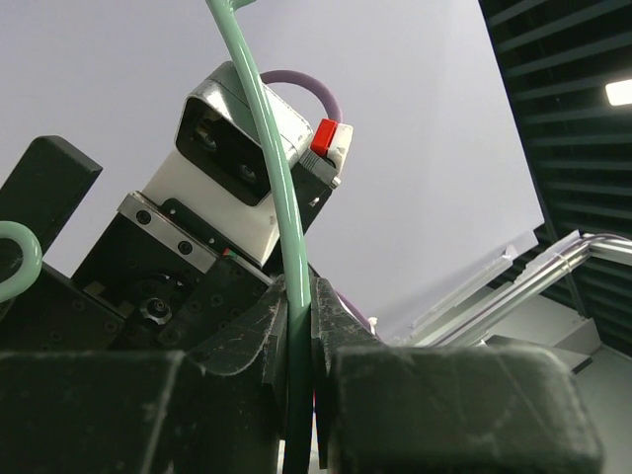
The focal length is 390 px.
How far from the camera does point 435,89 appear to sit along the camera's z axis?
2.310 ft

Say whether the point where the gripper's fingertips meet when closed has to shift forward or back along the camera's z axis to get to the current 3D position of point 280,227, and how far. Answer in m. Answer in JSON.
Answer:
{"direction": "back", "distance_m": 0.026}

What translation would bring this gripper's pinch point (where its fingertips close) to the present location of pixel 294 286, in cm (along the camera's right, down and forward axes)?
(-0.1, -0.3, -3.2)

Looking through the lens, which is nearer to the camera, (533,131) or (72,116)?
(72,116)

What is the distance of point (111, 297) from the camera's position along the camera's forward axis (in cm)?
17.1

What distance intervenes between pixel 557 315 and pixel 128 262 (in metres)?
3.527

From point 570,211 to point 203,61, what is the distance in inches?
103.27

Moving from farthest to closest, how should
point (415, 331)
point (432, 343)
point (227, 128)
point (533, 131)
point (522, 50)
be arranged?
point (533, 131) → point (522, 50) → point (415, 331) → point (432, 343) → point (227, 128)

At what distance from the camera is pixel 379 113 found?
0.685 meters

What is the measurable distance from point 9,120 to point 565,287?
3422 mm

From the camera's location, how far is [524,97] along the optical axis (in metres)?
2.283

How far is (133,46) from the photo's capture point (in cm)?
57.5

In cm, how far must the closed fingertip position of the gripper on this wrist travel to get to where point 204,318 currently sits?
5.0

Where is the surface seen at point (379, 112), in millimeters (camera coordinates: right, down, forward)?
(108, -232, 684)

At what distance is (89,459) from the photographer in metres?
0.029

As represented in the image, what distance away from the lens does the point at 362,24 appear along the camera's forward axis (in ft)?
2.086

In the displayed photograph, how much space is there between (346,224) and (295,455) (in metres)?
0.637

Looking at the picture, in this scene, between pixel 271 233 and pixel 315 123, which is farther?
pixel 315 123

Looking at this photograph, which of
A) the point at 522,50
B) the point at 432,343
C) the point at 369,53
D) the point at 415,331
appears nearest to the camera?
the point at 369,53

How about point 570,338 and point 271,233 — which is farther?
point 570,338

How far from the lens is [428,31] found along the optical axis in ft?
2.198

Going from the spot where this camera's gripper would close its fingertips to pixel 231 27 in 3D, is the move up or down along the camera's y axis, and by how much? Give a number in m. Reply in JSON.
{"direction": "up", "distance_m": 0.091}

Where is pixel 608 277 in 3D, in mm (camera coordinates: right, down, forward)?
(1902, 232, 2506)

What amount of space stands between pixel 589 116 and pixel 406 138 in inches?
72.36

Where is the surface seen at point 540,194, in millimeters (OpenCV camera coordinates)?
(1516, -331, 2619)

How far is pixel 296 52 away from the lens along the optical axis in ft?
2.032

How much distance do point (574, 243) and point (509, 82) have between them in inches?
77.41
